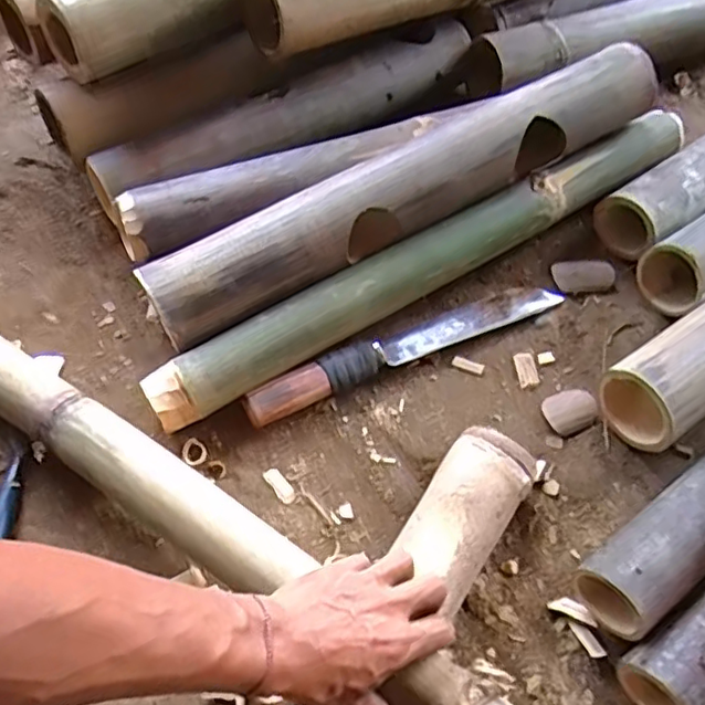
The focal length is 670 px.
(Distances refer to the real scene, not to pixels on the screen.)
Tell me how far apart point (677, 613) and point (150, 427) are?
0.463 m

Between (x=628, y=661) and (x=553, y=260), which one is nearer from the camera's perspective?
(x=628, y=661)

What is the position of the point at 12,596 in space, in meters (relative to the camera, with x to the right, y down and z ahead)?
(-0.133, 0.095, 0.262)

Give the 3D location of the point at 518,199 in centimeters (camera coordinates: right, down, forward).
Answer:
(17.4, -16.0, 69.7)

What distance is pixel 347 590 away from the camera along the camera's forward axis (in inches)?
16.86

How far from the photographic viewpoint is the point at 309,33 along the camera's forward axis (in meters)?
0.680

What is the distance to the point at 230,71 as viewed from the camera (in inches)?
28.58

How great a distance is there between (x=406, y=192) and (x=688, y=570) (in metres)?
0.403

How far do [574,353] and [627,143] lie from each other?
254 millimetres

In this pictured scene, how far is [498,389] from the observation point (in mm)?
657

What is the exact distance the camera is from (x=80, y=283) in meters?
0.685

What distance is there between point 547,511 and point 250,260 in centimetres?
35.1

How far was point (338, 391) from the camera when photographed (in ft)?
2.102

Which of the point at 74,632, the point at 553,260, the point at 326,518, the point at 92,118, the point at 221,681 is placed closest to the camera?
the point at 74,632

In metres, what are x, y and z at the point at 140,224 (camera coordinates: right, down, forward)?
(-0.196, -0.118, 0.619)

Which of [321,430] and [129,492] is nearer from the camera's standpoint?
[129,492]

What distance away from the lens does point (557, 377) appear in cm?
66.8

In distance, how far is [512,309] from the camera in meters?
0.696

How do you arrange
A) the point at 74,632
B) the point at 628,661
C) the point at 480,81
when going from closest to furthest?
the point at 74,632 → the point at 628,661 → the point at 480,81

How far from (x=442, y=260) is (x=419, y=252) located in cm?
2.5

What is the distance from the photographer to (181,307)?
585mm

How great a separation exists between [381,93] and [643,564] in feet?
1.841

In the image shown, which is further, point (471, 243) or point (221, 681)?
point (471, 243)
